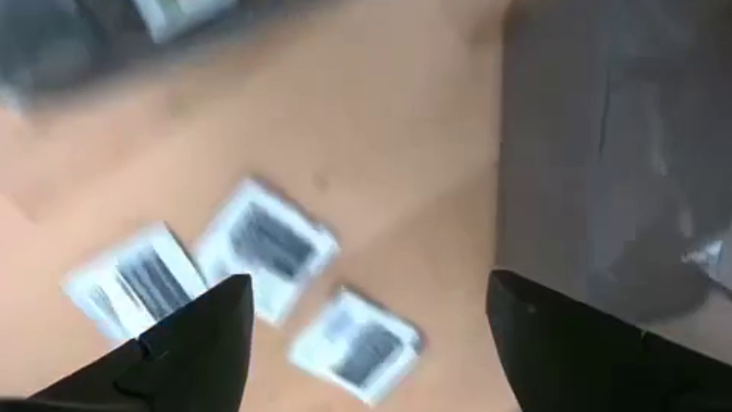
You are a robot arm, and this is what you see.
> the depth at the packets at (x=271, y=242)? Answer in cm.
22.4 cm.
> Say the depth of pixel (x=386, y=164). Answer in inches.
8.7 in, roughly.
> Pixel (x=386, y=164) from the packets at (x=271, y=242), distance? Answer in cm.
approx 6.3 cm
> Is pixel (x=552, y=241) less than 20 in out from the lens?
yep
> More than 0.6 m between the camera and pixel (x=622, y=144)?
nope
